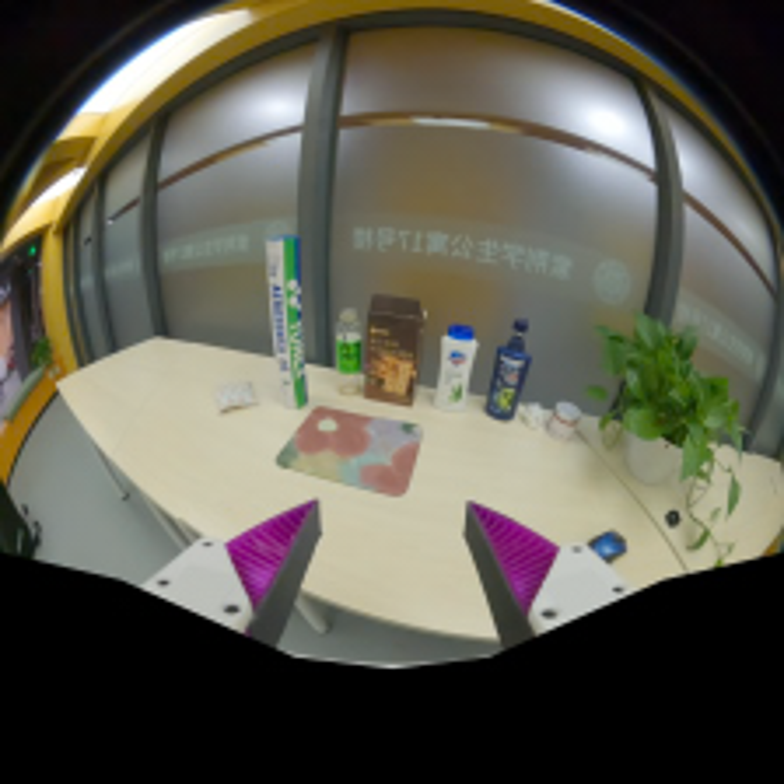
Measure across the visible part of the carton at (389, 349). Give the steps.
Physical size ≈ 10.9 cm
Opposite edges: (369, 347), (418, 352)
Apparent size = √((418 - 369)² + (352 - 347)²) = 49 px
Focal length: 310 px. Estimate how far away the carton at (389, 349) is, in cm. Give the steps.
Depth = focal length × physical size / apparent size = 310 × 10.9 / 49 = 69.0 cm
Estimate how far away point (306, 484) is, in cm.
50.5
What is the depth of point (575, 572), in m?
0.077
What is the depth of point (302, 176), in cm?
63.7
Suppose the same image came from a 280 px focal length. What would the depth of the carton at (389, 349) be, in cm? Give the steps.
Depth = focal length × physical size / apparent size = 280 × 10.9 / 49 = 62.3 cm
